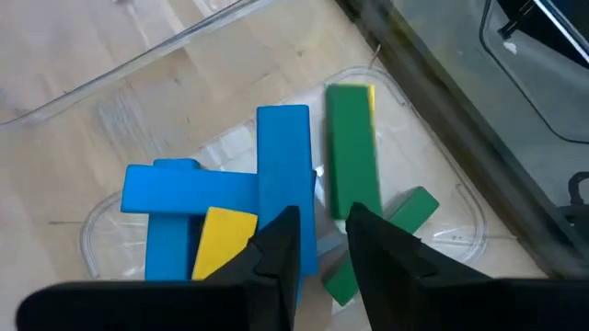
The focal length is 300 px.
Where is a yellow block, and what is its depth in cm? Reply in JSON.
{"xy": [230, 224], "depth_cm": 14.9}
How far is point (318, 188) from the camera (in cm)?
19.3
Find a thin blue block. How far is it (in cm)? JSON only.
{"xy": [285, 166], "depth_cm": 16.1}
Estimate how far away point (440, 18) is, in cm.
20.2
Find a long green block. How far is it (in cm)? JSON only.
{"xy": [416, 206], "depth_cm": 16.3}
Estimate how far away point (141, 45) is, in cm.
21.6
